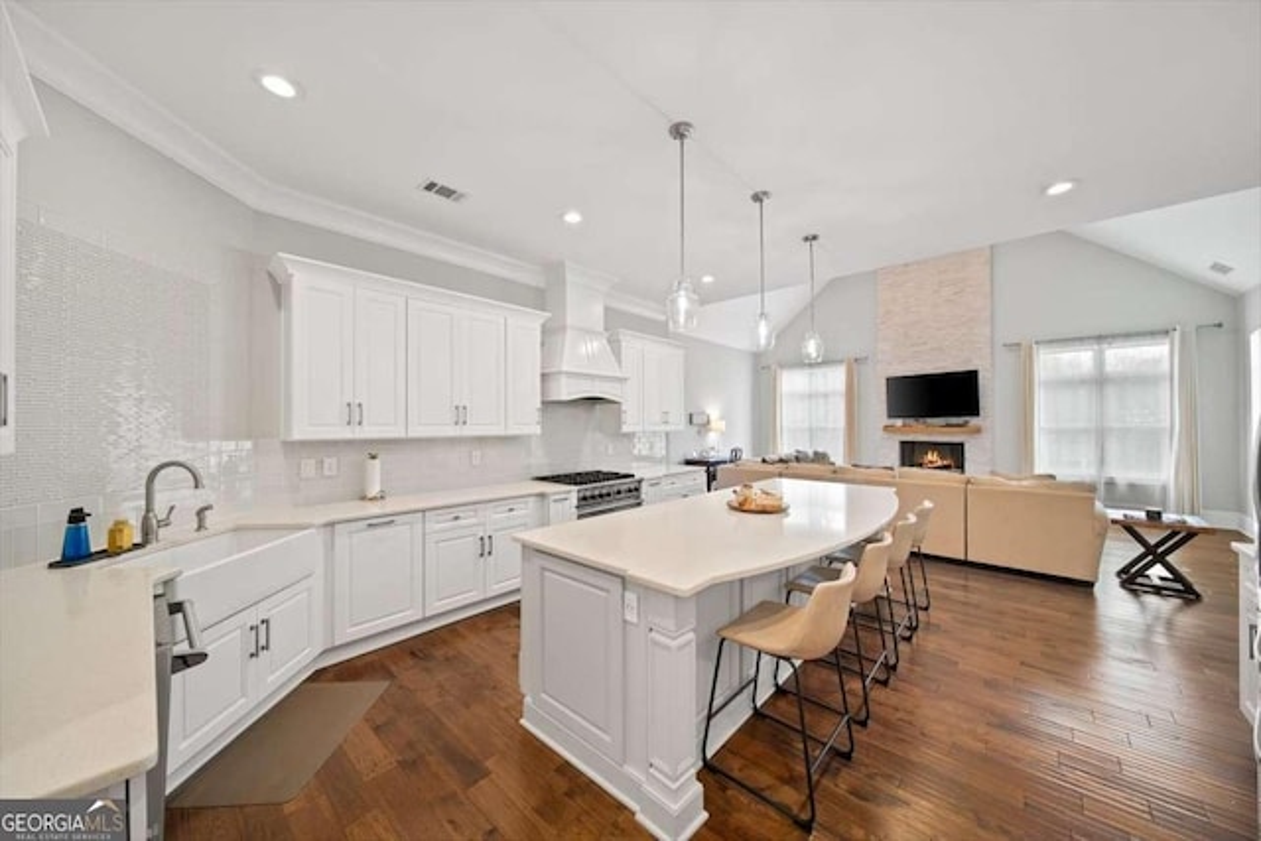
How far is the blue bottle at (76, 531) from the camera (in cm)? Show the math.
Opposite edges: (76, 507), (76, 561)
Physical size ~ 20.5 cm
Apparent size = 561 - 507 = 54 px
Focal length ~ 460 px
Depth = focal length * physical size / apparent size = 460 * 20.5 / 54 = 174.6 cm
